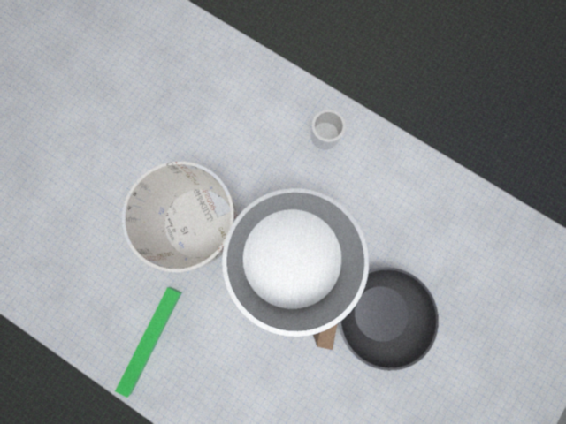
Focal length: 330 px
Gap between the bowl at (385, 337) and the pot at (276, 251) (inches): 0.2
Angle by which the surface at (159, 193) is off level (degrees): 82
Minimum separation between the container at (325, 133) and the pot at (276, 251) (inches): 3.5
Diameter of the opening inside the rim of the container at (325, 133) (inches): 1.5
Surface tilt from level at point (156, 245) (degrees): 81
